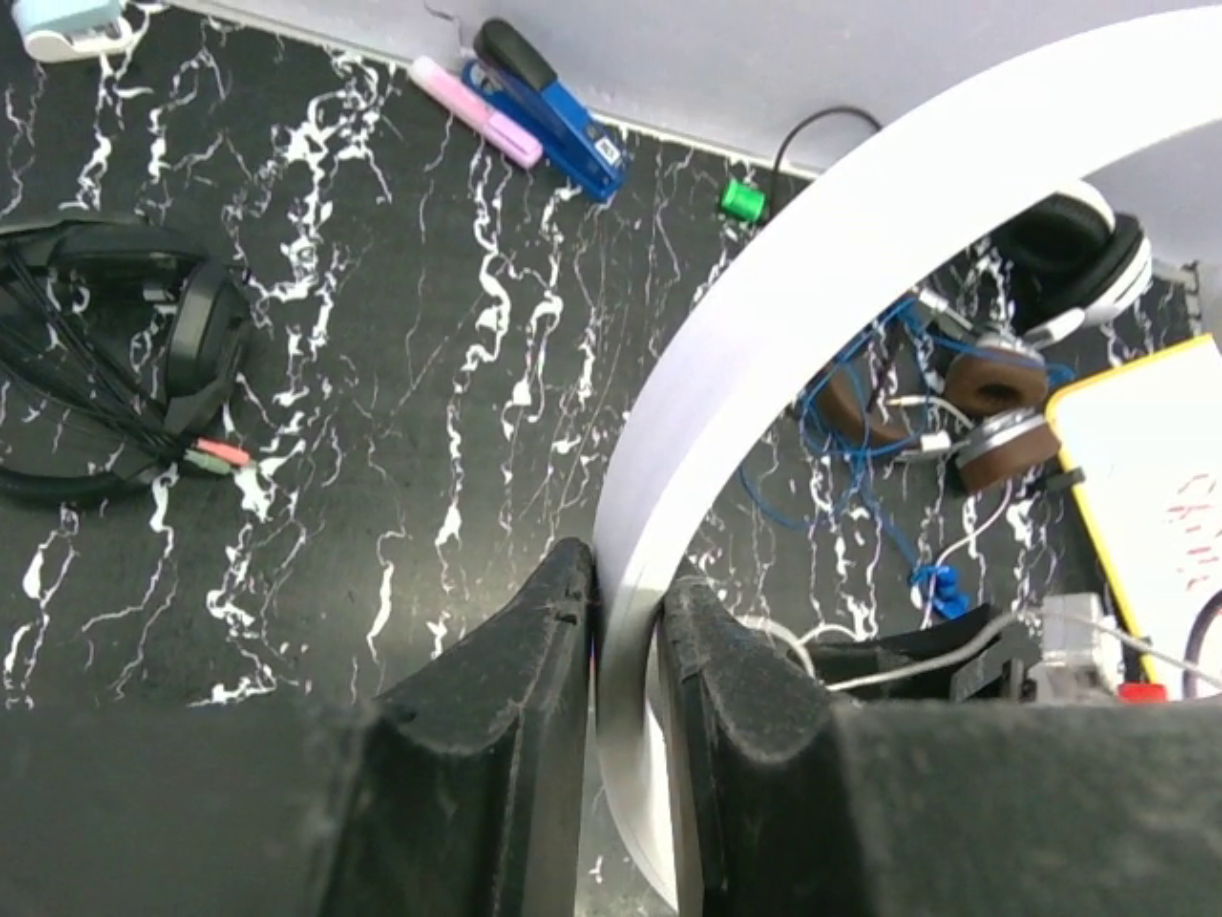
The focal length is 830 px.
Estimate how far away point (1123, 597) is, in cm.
69.3
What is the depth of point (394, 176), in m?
0.616
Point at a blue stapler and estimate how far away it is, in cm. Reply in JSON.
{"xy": [506, 75], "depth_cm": 62.4}
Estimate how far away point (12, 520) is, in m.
0.482
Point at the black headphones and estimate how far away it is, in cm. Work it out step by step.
Pixel: (136, 262)
Edges: (50, 500), (97, 214)
Apparent span = √((97 - 50)² + (500 - 214)²) = 290 px
Actual span ≈ 17.2 cm
Depth = focal length × actual span / apparent span = 830 × 17.2 / 290 = 49.2 cm
